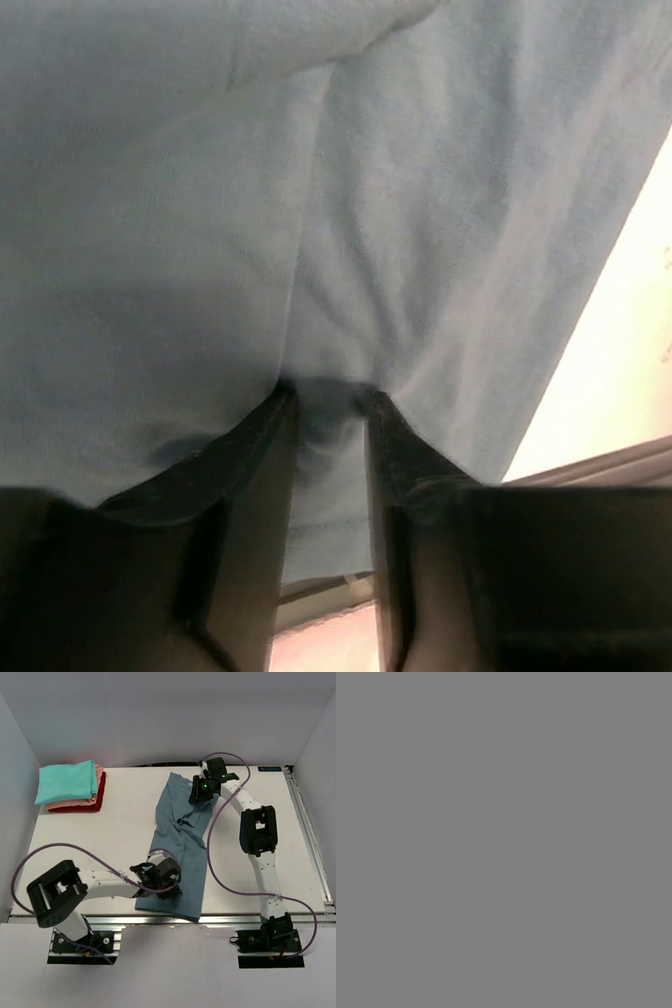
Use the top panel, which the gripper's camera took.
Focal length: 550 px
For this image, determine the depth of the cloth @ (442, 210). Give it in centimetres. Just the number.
14.3
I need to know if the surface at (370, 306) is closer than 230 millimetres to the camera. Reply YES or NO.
YES
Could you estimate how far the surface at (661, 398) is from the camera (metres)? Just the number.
0.260
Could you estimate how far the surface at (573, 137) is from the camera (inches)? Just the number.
6.0
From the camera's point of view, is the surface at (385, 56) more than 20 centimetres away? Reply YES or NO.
NO
